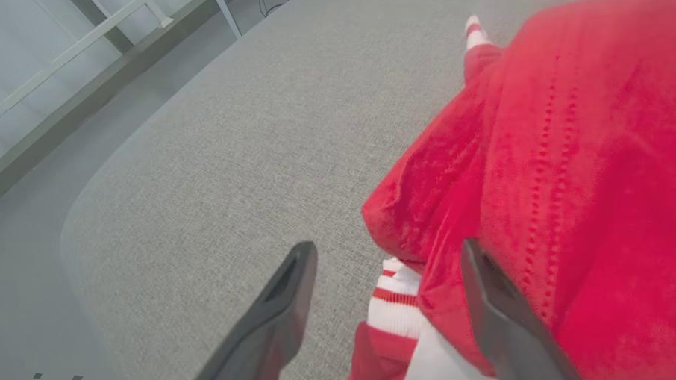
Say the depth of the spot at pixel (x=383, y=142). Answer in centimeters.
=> around 19.9 cm
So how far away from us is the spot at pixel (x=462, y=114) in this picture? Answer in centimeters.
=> around 10.4 cm
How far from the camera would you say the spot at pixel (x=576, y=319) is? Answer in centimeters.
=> around 6.7 cm
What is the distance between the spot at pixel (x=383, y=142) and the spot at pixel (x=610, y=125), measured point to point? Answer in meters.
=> around 0.132 m
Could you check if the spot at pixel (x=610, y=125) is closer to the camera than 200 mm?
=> yep
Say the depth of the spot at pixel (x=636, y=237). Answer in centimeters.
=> around 6.5 cm
